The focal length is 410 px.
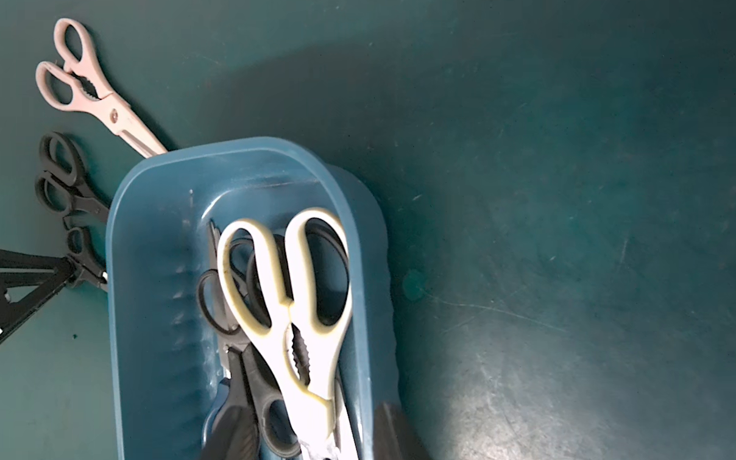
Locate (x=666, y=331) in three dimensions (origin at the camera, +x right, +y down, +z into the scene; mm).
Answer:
(119, 37, 195)

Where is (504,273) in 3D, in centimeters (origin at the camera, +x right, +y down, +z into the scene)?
(6.3, 1.9, 21.4)

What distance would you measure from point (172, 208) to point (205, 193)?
0.02 m

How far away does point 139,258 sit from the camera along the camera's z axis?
239mm

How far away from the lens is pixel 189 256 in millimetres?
272

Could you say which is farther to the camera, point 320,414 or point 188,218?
point 188,218

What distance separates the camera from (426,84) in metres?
0.22

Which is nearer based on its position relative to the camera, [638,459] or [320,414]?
[638,459]

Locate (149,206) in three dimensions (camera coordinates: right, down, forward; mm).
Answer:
(-136, -14, 235)

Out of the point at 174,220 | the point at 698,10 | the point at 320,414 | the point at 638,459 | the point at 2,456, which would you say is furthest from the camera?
the point at 2,456

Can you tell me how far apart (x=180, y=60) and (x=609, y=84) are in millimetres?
259

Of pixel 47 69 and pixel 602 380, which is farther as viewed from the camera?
pixel 47 69

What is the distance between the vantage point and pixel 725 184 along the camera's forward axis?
185 mm

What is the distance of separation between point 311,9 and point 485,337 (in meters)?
0.20

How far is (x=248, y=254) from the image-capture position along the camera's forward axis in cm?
26.0

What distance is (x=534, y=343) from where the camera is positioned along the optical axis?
213 millimetres

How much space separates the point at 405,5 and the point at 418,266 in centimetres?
13.0

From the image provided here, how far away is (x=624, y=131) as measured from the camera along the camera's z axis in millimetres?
193

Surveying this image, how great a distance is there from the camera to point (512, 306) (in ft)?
0.70

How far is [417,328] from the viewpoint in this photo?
0.760 feet

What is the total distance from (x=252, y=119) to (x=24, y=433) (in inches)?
16.47

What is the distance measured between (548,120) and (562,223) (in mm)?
44

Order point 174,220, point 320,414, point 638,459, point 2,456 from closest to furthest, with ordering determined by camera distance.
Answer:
1. point 638,459
2. point 320,414
3. point 174,220
4. point 2,456
